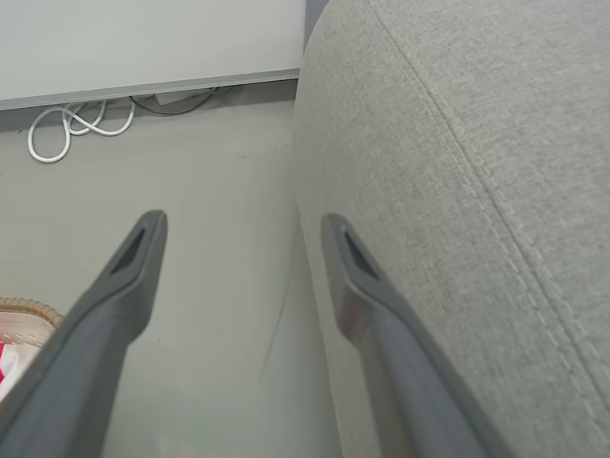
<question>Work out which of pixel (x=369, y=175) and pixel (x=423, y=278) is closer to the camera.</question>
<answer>Pixel (x=423, y=278)</answer>
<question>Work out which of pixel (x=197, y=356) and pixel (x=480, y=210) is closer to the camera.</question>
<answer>Pixel (x=480, y=210)</answer>
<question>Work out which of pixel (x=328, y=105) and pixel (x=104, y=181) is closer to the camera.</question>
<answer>Pixel (x=328, y=105)</answer>
